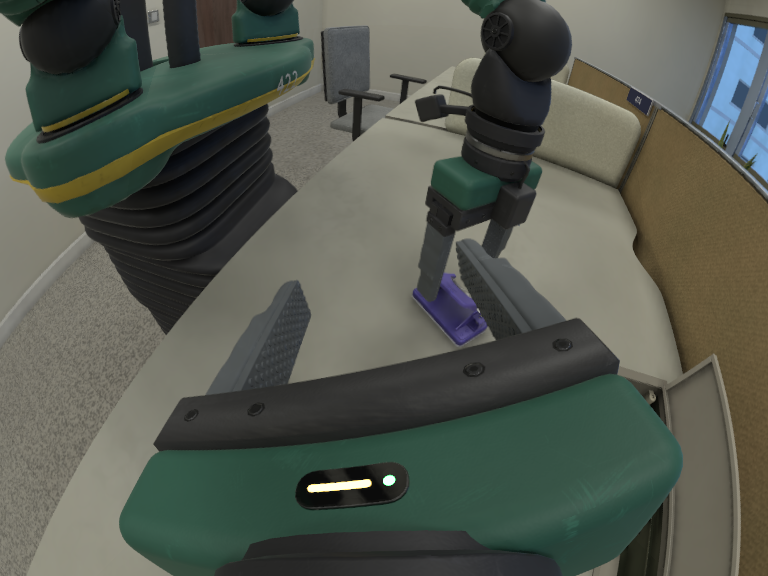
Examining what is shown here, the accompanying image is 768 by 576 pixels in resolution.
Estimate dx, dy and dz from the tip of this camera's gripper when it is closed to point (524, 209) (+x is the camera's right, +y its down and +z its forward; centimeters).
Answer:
(12.7, -6.5, 8.8)

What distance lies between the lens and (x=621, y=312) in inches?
18.25

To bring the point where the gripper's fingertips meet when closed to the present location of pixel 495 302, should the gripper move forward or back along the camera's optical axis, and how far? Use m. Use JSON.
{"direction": "back", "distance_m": 0.069}

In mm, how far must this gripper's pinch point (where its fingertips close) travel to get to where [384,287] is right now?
271

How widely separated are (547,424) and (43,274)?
7.491 feet

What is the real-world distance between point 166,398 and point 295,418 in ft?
1.153

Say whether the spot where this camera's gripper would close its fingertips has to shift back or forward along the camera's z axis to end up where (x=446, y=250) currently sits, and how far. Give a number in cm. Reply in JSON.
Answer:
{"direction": "forward", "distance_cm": 12.4}

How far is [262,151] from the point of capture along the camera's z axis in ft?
1.734

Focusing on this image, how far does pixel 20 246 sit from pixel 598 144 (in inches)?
100.77

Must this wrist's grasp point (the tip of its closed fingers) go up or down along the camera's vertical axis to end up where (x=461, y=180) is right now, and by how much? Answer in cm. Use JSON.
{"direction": "up", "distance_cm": 8.1}

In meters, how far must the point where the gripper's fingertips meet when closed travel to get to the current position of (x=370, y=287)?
0.269

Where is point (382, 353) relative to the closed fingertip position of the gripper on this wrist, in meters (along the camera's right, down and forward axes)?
(0.000, 0.081, 0.201)

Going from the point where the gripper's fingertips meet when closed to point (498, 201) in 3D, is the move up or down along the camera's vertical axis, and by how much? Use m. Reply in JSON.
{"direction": "up", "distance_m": 0.071}

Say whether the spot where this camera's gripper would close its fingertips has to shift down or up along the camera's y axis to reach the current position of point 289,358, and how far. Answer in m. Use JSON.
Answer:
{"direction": "down", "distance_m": 0.037}

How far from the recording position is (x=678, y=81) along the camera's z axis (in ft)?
6.637

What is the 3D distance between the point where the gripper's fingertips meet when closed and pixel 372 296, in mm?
259

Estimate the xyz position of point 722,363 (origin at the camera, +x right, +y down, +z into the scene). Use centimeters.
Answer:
(49.7, 11.1, 30.2)

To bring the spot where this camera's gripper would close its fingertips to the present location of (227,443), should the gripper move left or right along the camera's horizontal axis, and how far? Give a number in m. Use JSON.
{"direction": "left", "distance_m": 0.032}

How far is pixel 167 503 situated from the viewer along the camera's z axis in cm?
4.6

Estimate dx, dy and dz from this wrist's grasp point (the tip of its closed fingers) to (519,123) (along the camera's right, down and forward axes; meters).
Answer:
(0.106, -0.121, 0.035)
